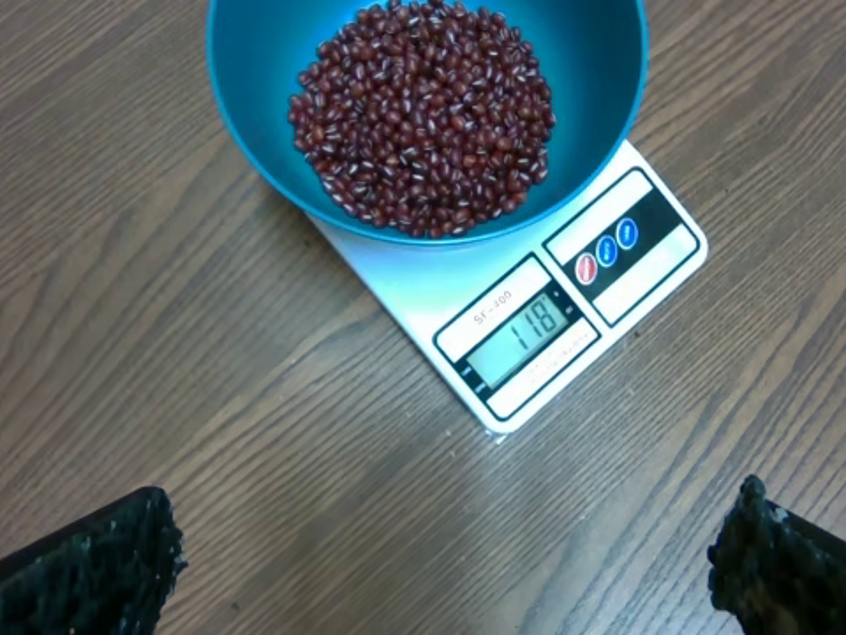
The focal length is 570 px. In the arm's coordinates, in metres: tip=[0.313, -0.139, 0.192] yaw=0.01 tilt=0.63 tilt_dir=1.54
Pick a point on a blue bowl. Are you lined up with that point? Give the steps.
Blue bowl: pixel (245, 106)
Going straight down, the gripper lands at: (444, 454)
Error right in the picture ≈ -0.082 m
Error up in the picture ≈ 0.139 m
Picture right, in the arm's axes = (cos(yaw), sin(yaw)) = (cos(0.01), sin(0.01)) = (1.000, 0.010)
Picture up, in the arm's axes = (-sin(yaw), cos(yaw)) = (-0.010, 1.000)
Move = error right * picture right + error up * picture up = -0.082 * (1.000, 0.010) + 0.139 * (-0.010, 1.000) = (-0.083, 0.138) m
New position = tip + move = (0.313, -0.139) + (-0.083, 0.138) = (0.230, -0.001) m
Length of the move = sqrt((-0.083)^2 + 0.138^2) = 0.161 m
Lined up (within 0.02 m)? 0.161 >= 0.02, so no
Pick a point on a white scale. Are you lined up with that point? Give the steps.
White scale: pixel (571, 302)
Going straight down, the gripper lands at: (444, 454)
Error right in the picture ≈ 0.063 m
Error up in the picture ≈ 0.076 m
Picture right, in the arm's axes = (cos(yaw), sin(yaw)) = (cos(0.01), sin(0.01)) = (1.000, 0.010)
Picture up, in the arm's axes = (-sin(yaw), cos(yaw)) = (-0.010, 1.000)
Move = error right * picture right + error up * picture up = 0.063 * (1.000, 0.010) + 0.076 * (-0.010, 1.000) = (0.062, 0.077) m
New position = tip + move = (0.313, -0.139) + (0.062, 0.077) = (0.375, -0.062) m
Length of the move = sqrt(0.062^2 + 0.077^2) = 0.099 m
Lined up (within 0.02 m)? 0.099 >= 0.02, so no
